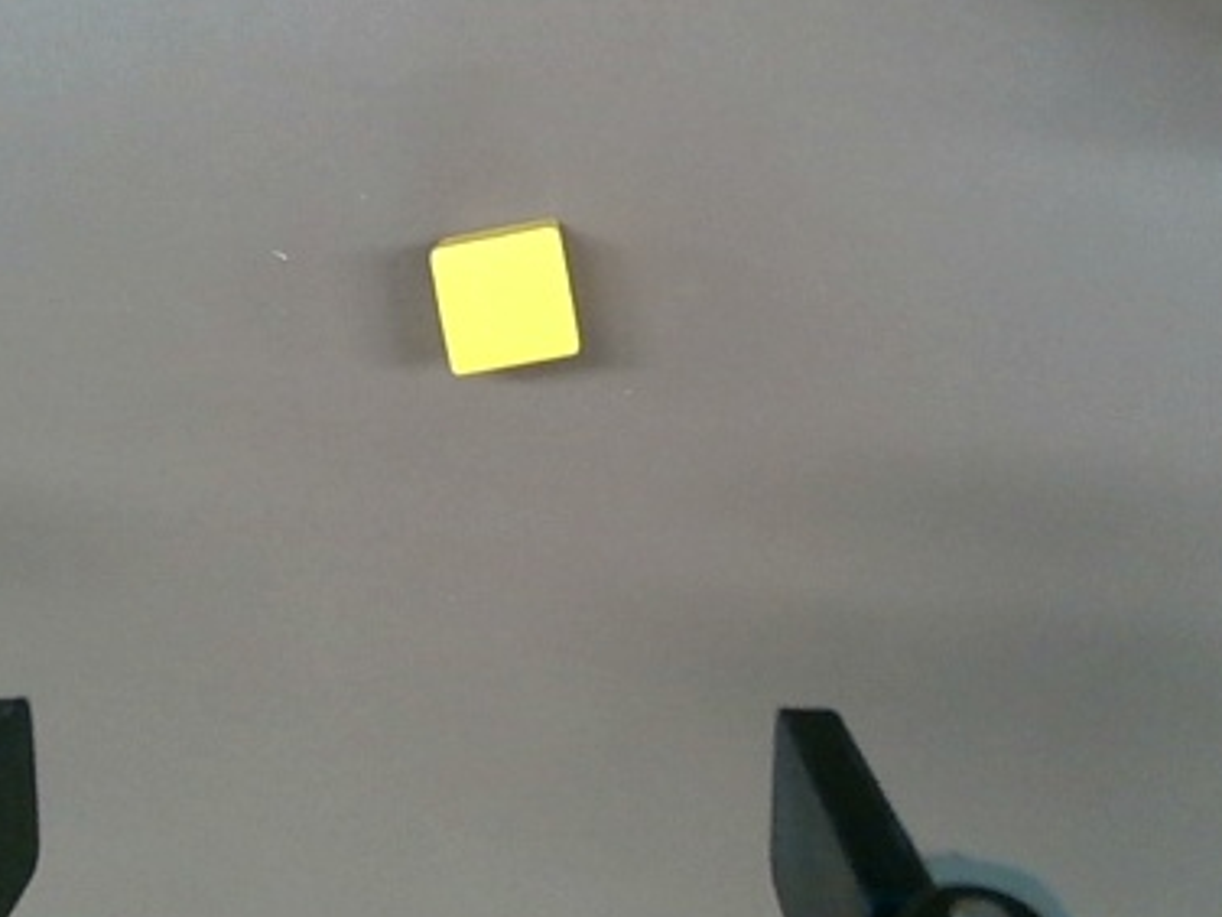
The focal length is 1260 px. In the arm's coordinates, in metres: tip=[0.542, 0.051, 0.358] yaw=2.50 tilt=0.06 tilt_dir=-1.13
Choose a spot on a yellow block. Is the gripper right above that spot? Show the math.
Yellow block: pixel (508, 304)
Where the gripper would land: (505, 365)
Gap right in the image ≈ 0.003 m
Gap up in the image ≈ 0.023 m
Image right, in the arm's axes = (cos(yaw), sin(yaw)) = (cos(2.50), sin(2.50)) = (-0.801, 0.598)
Image up, in the arm's axes = (-sin(yaw), cos(yaw)) = (-0.598, -0.801)
Move = gap right × image right + gap up × image up = 0.003 × (-0.801, 0.598) + 0.023 × (-0.598, -0.801) = (-0.016, -0.017) m
Target = tip + move = (0.542, 0.051) + (-0.016, -0.017) = (0.526, 0.034) m
Distance to move = √((-0.016)² + (-0.017)²) = 0.023 m
Lined up (within 0.02 m)? 0.023 ≥ 0.02, so no
